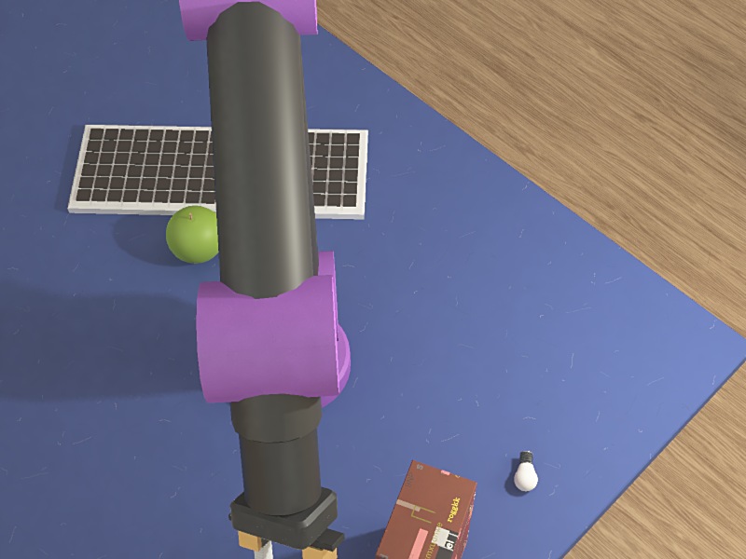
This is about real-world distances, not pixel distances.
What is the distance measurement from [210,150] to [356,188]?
19.2 centimetres

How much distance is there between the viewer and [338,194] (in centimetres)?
138.0

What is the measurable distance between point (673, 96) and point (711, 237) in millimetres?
365

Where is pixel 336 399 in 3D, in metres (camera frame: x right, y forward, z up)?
(-0.040, 1.250, -0.131)

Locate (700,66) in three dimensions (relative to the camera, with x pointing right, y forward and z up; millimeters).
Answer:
(715, 2485, 465)

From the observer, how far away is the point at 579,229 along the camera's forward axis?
1.36 m

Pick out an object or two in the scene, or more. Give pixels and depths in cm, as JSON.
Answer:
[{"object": "bulb", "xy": [525, 472], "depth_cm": 117.7}]

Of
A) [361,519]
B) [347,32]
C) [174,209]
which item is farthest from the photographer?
[347,32]

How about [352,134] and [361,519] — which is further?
[352,134]

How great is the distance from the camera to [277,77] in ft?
2.75

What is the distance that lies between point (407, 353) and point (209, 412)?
0.23 m

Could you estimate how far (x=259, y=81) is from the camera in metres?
0.83

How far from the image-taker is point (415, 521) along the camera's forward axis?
1.01 metres

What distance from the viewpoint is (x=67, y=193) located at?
1.40m

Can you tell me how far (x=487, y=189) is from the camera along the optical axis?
1398mm

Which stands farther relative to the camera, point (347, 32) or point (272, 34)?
point (347, 32)

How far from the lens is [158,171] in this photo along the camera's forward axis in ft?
4.60

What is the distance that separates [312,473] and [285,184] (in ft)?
0.75
